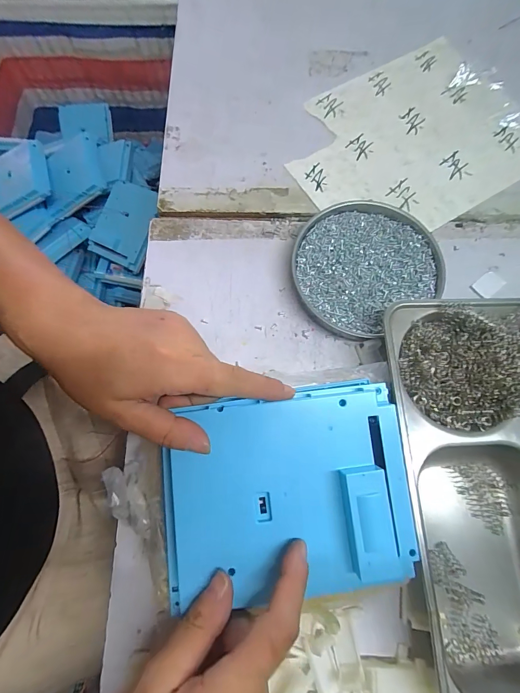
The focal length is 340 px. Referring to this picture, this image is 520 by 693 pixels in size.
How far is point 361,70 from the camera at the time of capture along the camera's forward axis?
16.27 inches

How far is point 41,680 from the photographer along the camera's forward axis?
317mm

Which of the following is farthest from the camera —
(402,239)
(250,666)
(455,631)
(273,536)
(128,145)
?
(128,145)

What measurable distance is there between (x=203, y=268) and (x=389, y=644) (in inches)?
13.58

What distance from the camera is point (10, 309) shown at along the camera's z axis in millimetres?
208

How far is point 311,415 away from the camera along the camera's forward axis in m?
0.23

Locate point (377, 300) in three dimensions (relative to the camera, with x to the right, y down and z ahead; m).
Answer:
(0.111, -0.043, 0.321)

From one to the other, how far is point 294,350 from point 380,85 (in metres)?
0.34

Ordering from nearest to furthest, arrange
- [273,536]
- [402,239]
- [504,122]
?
[273,536]
[402,239]
[504,122]

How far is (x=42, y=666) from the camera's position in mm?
311

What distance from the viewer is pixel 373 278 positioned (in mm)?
328

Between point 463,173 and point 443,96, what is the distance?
11.5cm

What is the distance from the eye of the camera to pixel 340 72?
0.41m

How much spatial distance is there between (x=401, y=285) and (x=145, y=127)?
1155 millimetres

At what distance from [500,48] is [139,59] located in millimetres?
915

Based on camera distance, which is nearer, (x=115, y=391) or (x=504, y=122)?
(x=115, y=391)

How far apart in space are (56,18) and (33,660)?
126.1cm

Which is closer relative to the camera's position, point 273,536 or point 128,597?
point 273,536

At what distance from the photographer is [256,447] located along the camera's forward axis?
223mm

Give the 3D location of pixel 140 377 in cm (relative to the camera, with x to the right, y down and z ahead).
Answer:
(-6.8, 1.8, 19.5)

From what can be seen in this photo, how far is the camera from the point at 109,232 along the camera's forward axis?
0.69m

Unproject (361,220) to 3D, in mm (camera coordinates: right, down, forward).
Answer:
(101, -126, 340)
